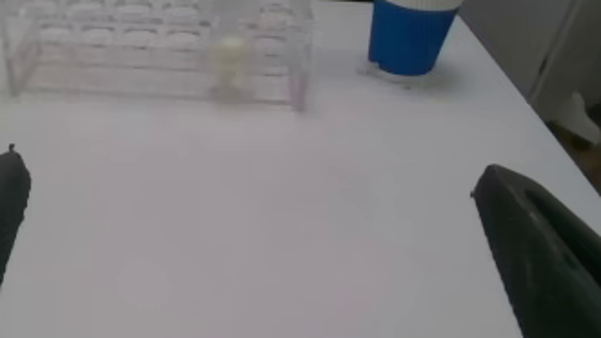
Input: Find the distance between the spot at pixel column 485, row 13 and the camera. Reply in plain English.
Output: That's 163.0cm.
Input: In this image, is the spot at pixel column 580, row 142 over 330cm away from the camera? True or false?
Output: False
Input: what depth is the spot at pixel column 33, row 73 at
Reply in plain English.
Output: Its depth is about 45.7cm.
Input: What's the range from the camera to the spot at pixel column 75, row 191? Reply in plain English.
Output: It's roughly 36.3cm from the lens.
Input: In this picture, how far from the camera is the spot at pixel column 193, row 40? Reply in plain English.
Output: Maybe 48.8cm.
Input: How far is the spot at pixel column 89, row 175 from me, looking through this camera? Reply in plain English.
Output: Maybe 37.9cm.
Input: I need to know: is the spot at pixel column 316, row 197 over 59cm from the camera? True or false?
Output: False
